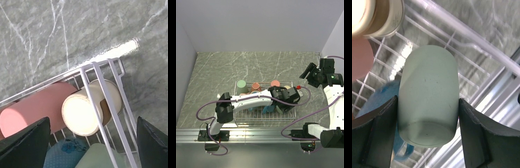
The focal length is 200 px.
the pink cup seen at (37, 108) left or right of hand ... left
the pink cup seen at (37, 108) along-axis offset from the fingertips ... 93 mm
